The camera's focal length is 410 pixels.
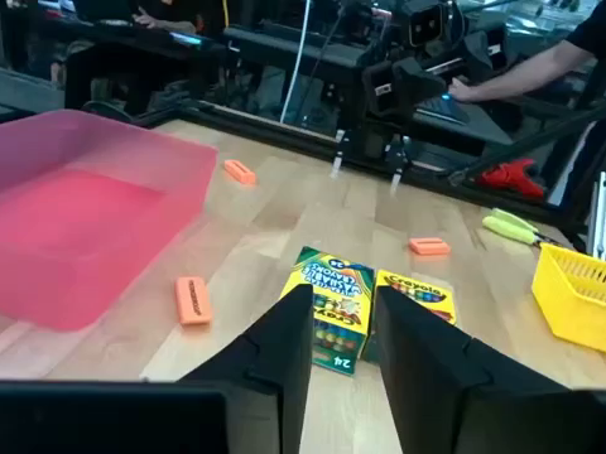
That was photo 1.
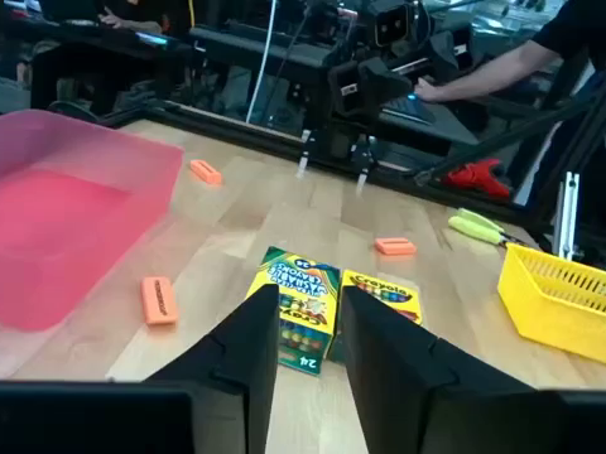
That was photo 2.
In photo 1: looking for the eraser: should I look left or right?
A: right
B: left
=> B
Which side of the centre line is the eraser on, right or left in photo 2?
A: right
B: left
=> B
